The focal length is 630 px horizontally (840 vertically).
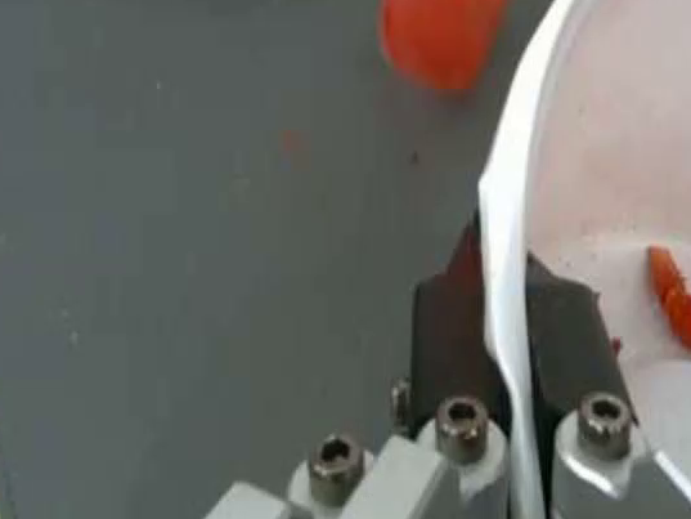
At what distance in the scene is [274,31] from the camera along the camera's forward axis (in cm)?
31.2

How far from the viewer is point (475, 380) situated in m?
0.101

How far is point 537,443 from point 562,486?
11mm

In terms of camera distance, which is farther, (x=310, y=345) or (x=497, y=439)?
(x=310, y=345)

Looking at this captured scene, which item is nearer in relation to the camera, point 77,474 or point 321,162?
point 77,474

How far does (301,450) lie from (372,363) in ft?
0.122

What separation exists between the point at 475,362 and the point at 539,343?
11 mm

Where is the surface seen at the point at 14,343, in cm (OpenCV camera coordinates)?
(-11.3, 2.2, 23.3)

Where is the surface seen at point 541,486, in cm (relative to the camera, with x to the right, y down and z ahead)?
(3.1, 2.7, 9.6)

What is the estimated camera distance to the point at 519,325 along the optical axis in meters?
0.104

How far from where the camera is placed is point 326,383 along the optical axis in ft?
0.782

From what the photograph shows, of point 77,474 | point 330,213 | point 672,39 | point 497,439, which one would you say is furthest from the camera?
point 330,213

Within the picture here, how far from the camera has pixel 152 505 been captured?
21.4cm

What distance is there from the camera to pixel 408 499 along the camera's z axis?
75 millimetres

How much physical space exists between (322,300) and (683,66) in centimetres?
14.6

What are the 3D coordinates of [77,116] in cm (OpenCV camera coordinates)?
(-11.0, -4.5, 27.9)

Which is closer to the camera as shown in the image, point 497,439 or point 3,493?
point 497,439

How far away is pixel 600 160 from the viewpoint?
0.192 m

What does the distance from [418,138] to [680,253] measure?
0.420ft

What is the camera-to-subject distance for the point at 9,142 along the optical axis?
27.0 centimetres

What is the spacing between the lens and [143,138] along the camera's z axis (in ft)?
0.909

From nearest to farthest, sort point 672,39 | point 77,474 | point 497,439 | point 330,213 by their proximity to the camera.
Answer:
point 497,439 < point 672,39 < point 77,474 < point 330,213

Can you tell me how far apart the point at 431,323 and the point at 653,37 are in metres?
0.113
